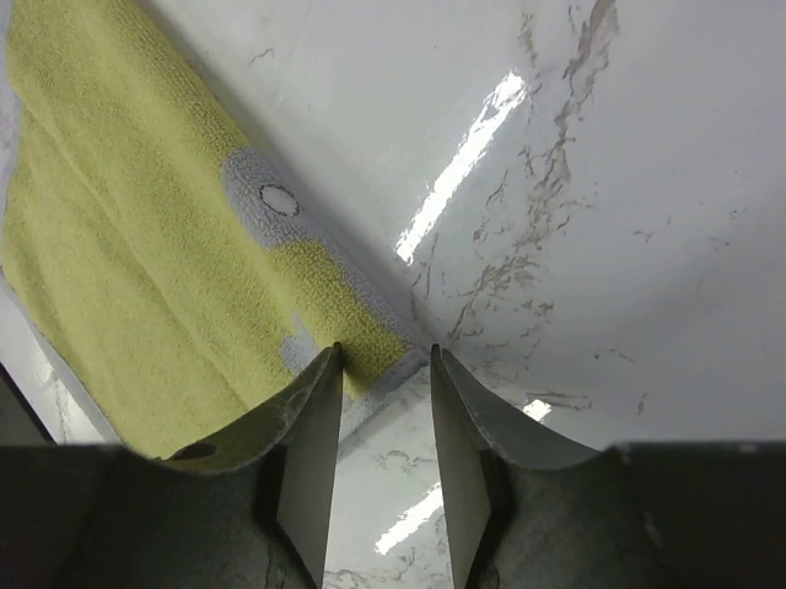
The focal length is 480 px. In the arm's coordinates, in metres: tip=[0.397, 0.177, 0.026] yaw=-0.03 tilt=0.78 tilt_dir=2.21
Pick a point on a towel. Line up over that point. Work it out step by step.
Towel: at (178, 276)
Going straight down, the gripper lands at: (384, 362)
Offset right in the image: about -0.109 m
Offset up in the image: about 0.012 m
Image right, in the arm's axes = (cos(yaw), sin(yaw)) = (cos(-0.03), sin(-0.03)) = (1.000, -0.030)
Image up, in the arm's axes = (-sin(yaw), cos(yaw)) = (0.030, 1.000)
Move = offset right * image right + offset up * image up = -0.109 * (1.000, -0.030) + 0.012 * (0.030, 1.000) = (-0.109, 0.015) m
Target = tip + move = (0.397, 0.177) + (-0.109, 0.015) = (0.288, 0.192) m
Length of the move = sqrt((-0.109)^2 + 0.015^2) = 0.110 m
Lined up before moving (within 0.02 m)? 0.110 >= 0.02, so no
